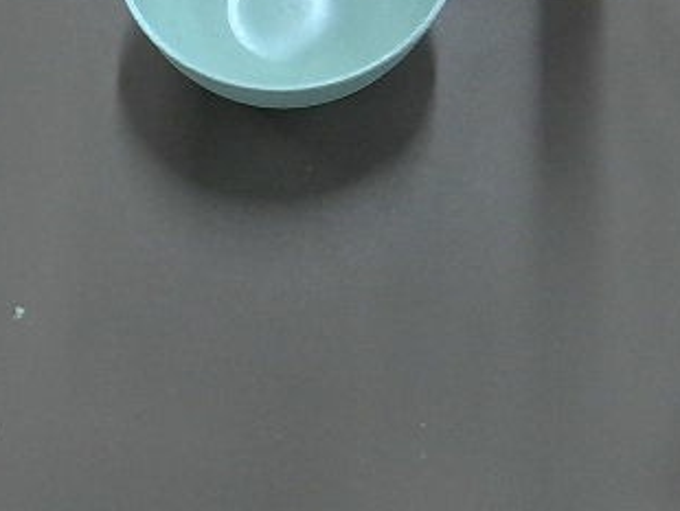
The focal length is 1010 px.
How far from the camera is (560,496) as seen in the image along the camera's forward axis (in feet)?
1.292

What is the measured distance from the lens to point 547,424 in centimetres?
40.1

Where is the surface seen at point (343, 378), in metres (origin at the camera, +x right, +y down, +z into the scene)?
(0.001, 0.049, 0.404)

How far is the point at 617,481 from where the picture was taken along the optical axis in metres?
0.396

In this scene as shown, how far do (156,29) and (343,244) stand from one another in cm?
11.4

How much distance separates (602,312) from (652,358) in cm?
2.6

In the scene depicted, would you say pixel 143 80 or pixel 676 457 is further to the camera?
pixel 143 80

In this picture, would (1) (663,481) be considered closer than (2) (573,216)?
Yes

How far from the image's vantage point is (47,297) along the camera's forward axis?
411 millimetres

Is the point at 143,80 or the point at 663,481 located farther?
the point at 143,80

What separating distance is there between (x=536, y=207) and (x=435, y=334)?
67 millimetres

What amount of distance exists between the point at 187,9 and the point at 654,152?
0.200 m

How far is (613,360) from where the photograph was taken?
1.341 feet

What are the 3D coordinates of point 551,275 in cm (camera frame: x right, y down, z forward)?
(8.4, 0.8, 41.8)

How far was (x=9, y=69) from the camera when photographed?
1.439 feet

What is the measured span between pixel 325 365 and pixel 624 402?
115mm

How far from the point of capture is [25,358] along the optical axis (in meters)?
0.403

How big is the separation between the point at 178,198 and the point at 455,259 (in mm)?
117

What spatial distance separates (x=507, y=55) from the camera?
1.456ft

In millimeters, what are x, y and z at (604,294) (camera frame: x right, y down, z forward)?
(104, 16, 416)

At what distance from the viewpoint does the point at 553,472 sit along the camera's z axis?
0.396 m
